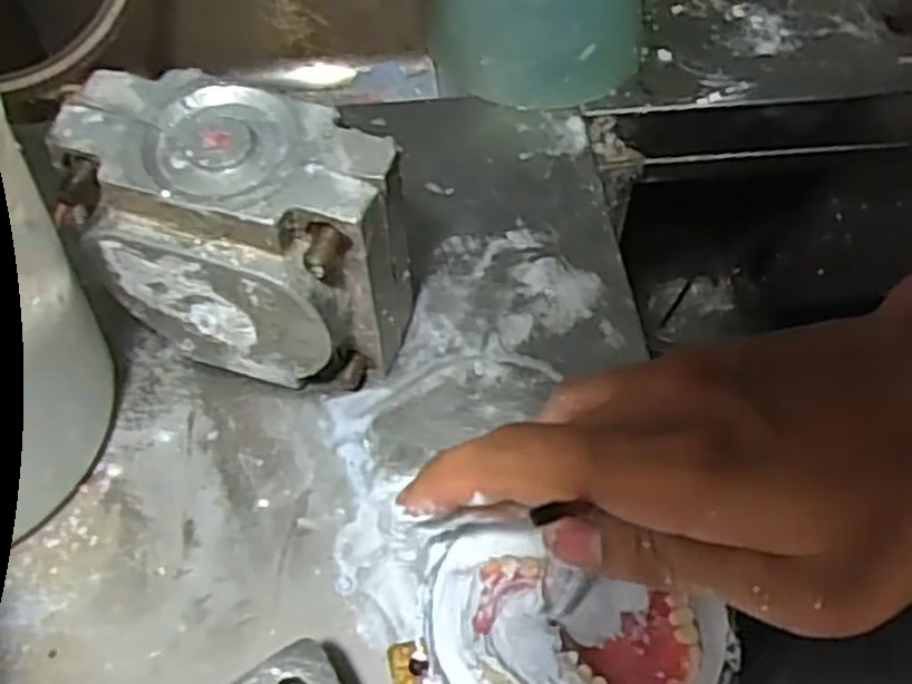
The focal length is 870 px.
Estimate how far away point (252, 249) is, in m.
0.324
